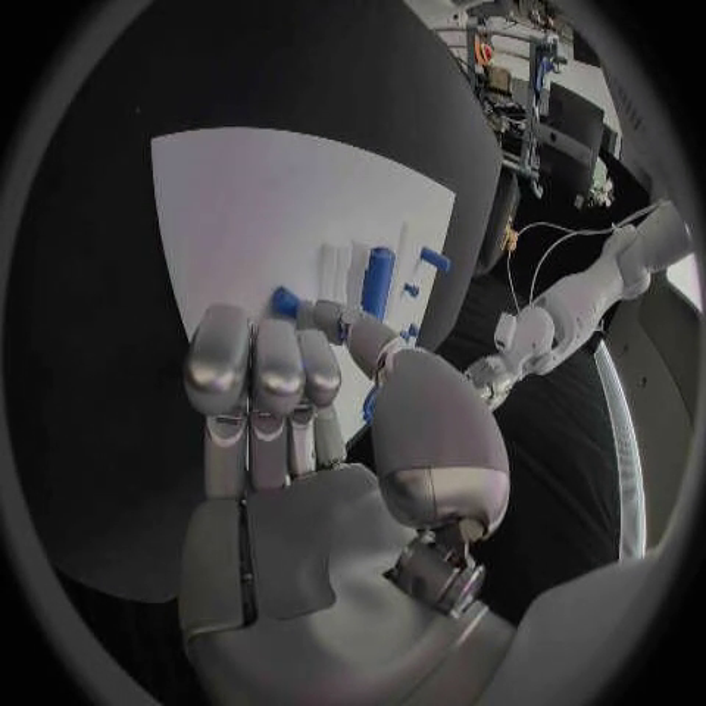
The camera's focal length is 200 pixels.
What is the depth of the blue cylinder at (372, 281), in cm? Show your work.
Real size: about 2.6 cm
Edge pixels: (363, 280), (391, 285)
Size in the image = sqrt((391 - 363)^2 + (285 - 280)^2) = 28 px
Distance = focal length * real size / size in the image = 200 * 2.6 / 28 = 18.6 cm
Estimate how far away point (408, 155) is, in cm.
15.9
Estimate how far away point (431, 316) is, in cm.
44.4
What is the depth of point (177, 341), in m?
0.098
